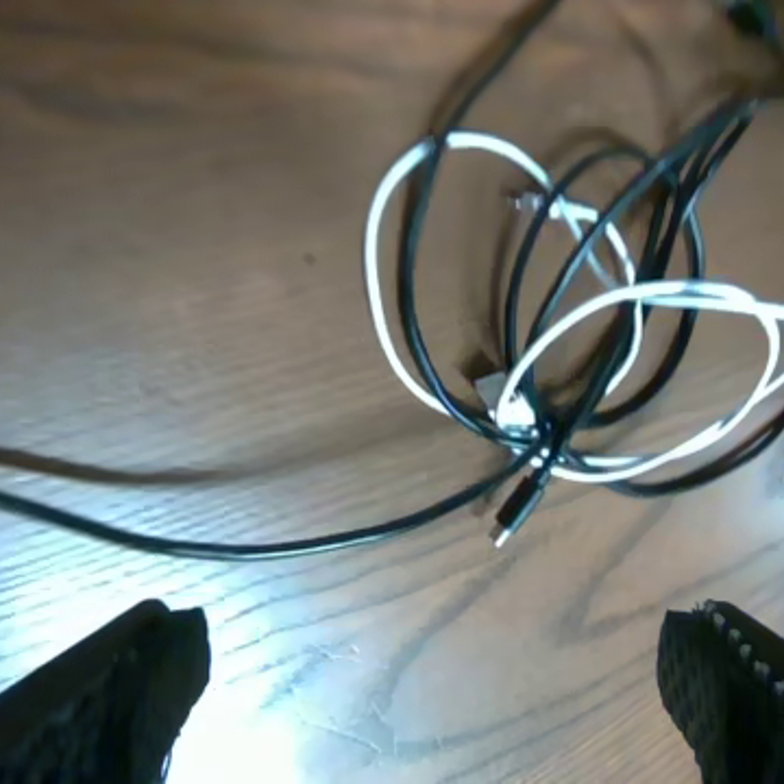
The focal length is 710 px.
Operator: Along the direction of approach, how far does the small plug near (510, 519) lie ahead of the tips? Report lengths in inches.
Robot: 6.1 inches
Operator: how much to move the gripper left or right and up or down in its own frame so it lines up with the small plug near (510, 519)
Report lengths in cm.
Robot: right 2.8 centimetres, then down 9.2 centimetres
